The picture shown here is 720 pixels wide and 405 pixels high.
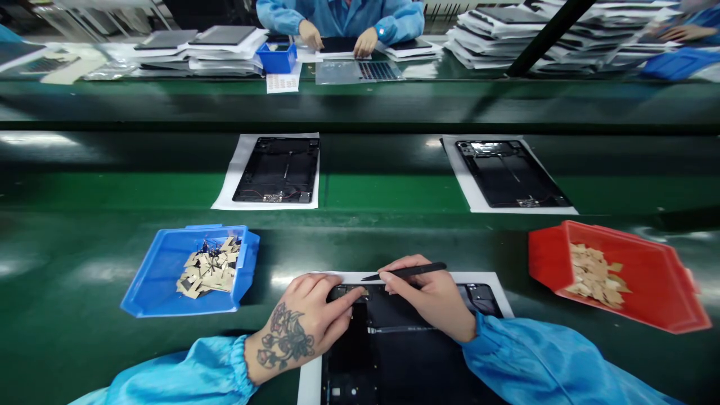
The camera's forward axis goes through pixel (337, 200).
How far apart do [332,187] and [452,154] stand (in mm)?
305

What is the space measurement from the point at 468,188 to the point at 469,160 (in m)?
0.104

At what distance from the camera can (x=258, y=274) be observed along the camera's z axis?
278mm

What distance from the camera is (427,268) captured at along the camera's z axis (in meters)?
0.210

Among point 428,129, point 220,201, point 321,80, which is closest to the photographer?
point 220,201

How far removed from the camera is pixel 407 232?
1.024 ft

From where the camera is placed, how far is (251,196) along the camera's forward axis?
0.364m

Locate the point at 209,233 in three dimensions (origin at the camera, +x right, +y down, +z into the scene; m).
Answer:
(-0.222, 0.076, 0.309)

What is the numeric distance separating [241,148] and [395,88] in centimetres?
76.4

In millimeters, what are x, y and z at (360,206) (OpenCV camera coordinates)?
(45, 15, 350)

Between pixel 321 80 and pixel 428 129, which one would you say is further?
pixel 428 129

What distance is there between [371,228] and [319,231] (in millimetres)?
92

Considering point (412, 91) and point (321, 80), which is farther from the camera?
point (412, 91)

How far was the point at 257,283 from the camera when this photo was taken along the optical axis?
0.270m

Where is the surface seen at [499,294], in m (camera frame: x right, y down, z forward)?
(0.233, 0.179, 0.257)

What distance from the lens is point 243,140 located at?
1.489 feet

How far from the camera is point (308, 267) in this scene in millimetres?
283

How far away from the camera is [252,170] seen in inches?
16.03

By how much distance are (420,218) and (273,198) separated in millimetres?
286

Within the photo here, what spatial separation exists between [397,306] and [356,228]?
0.508ft

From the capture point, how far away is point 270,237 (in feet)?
1.022

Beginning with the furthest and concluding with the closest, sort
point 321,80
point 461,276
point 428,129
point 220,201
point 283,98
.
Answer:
point 428,129 > point 283,98 > point 321,80 > point 220,201 > point 461,276
